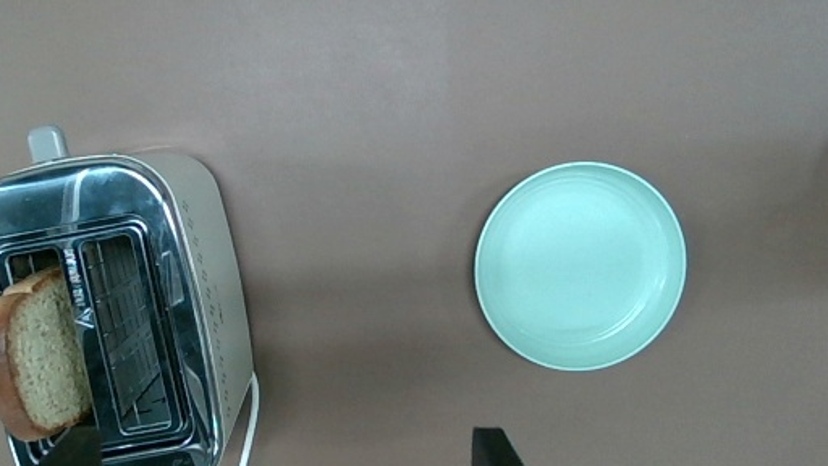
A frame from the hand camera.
> Does the pale mint plate fit in 48 cm of space side to side?
yes
> Need depth of the bread slice from the camera. Tell me briefly.
Looks like 40.7 cm.
